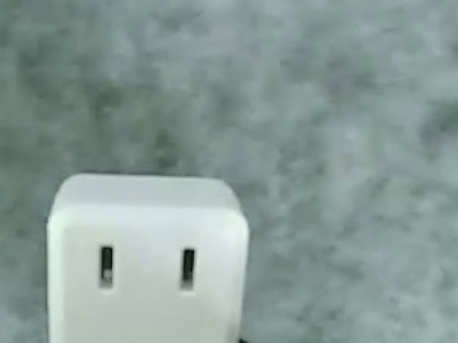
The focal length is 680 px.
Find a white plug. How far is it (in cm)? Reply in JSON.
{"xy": [146, 252], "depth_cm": 10.3}
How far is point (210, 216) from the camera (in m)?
0.102
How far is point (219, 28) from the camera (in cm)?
12.2
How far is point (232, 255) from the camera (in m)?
0.104
